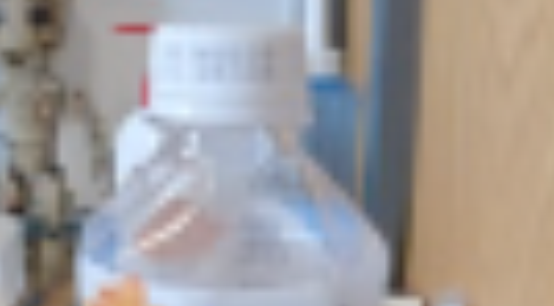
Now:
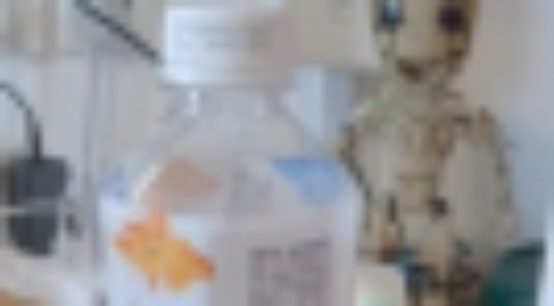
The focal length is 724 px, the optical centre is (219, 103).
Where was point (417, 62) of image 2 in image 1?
[17, 52]
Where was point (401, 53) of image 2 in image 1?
[4, 46]
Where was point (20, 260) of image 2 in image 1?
out of view
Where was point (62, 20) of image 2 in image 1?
out of view
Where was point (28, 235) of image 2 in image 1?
out of view
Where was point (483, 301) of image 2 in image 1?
hidden
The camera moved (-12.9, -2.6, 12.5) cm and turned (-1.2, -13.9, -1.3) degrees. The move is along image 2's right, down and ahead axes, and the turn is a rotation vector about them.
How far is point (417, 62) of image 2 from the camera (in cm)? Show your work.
Match in image 1: (17, 52)
Lens distortion: too large to triangulate
Depth ≈ 38.9 cm
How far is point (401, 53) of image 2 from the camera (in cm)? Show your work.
Match in image 1: (4, 46)
Lens distortion: too large to triangulate
Depth ≈ 39.0 cm
